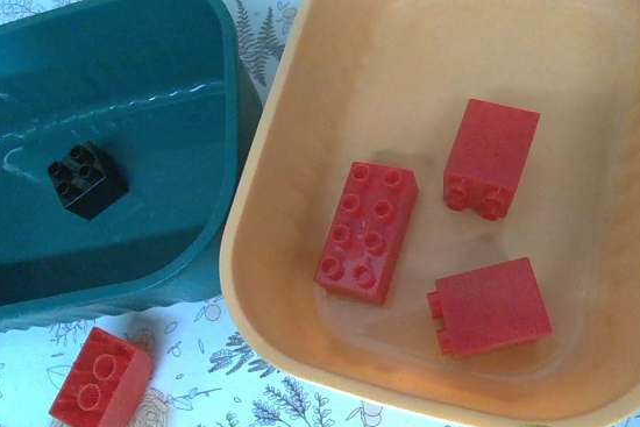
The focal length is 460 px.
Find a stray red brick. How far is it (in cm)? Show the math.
Pixel: (100, 382)
Endpoints: (71, 370), (139, 404)
Size in the image = √((139 − 71)² + (404 − 370)²) = 76 px
Real size ≈ 3.8 cm
Depth = focal length × real size ÷ size in the image = 460 × 3.8 ÷ 76 = 23.0 cm
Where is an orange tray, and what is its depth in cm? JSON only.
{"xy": [630, 233], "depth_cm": 18.8}
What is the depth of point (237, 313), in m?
0.168
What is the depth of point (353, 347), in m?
0.217
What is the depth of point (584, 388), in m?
0.167
